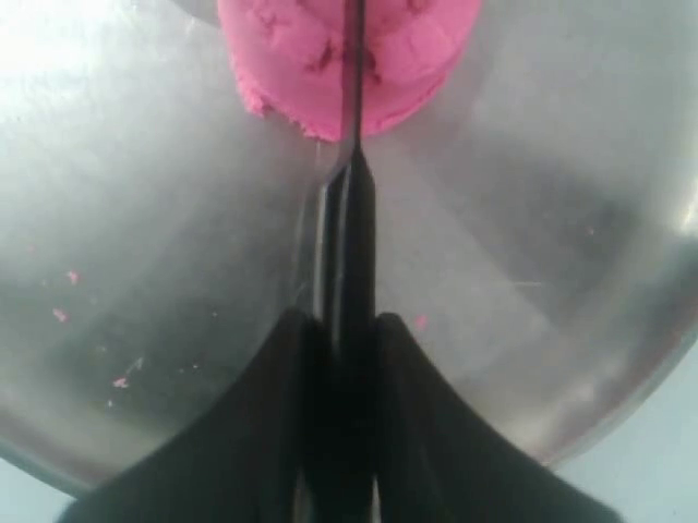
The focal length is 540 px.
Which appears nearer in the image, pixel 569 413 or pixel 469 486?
pixel 469 486

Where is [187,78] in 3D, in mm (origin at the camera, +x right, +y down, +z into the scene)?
(-43, -42, 144)

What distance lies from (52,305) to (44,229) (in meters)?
0.020

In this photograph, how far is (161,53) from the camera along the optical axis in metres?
0.143

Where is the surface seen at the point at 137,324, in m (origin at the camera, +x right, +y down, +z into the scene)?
(-0.054, 0.023, 0.140)

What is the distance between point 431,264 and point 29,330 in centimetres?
10.6

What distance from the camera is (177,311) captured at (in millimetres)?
141

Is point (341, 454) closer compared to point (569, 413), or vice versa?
point (341, 454)

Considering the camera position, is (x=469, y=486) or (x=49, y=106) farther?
(x=49, y=106)

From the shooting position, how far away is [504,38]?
155 millimetres

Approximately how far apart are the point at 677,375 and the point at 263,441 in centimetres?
13.7

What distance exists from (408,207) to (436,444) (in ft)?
0.280

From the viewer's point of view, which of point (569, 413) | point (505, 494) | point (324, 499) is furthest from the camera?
point (569, 413)

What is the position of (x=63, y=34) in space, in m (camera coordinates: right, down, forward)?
(-0.073, -0.052, 0.140)

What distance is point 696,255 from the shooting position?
15.7 cm

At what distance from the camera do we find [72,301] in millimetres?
138

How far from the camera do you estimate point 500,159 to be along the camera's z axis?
0.154 m

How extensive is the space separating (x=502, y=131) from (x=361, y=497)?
10.3 centimetres

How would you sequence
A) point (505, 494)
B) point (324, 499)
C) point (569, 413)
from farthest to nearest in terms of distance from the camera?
1. point (569, 413)
2. point (324, 499)
3. point (505, 494)

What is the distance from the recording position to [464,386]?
149 millimetres

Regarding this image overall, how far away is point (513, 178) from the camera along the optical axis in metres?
0.154

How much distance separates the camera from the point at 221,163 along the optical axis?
0.144 m
